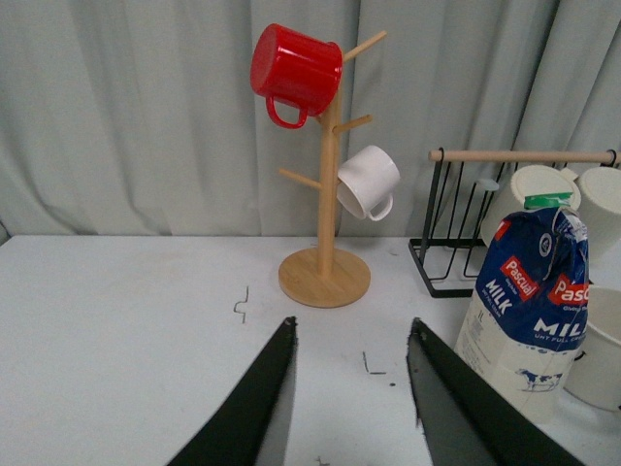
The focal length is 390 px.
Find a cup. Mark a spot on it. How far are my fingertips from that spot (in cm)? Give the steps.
Where the fingertips would meet: pixel (344, 320), depth ≈ 10.2 cm
Cup: pixel (370, 177), depth ≈ 46.6 cm
Ahead = object depth - fingertip depth = 46.6 - 10.2 = 36.4 cm
Right of the fingertips ≈ 6.3 cm
Down from the fingertips ≈ -9.6 cm
Total distance = √(ahead² + right² + down²) = √(36.4² + 6.3² + (-9.6)²) = 38.2 cm
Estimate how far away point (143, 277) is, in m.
0.543
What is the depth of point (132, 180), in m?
0.564
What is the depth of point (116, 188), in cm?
56.2
